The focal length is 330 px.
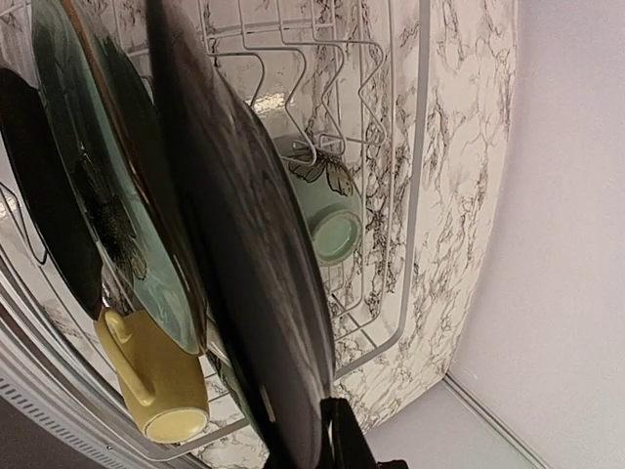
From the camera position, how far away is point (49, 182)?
96 mm

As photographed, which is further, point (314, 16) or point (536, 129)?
point (536, 129)

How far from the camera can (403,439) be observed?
2.817 feet

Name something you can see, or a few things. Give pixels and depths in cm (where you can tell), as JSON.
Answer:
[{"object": "small pale green bowl", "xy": [327, 225], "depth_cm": 26.2}, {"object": "black-rimmed cream plate", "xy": [244, 244]}]

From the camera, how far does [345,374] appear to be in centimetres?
58.1

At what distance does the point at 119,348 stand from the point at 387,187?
0.334 metres

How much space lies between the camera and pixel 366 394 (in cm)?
68.6

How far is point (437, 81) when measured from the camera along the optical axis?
35.5cm

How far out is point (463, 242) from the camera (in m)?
0.577

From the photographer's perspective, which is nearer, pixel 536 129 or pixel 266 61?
pixel 266 61

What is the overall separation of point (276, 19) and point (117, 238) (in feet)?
0.701

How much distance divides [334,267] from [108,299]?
26.7cm

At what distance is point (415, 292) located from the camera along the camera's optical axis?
56.3 cm

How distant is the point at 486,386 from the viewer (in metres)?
0.834

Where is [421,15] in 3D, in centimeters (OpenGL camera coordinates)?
(11.4, 25.2, -29.6)

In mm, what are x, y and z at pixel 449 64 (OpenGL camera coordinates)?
(164, 221, -352)

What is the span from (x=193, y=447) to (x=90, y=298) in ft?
1.556
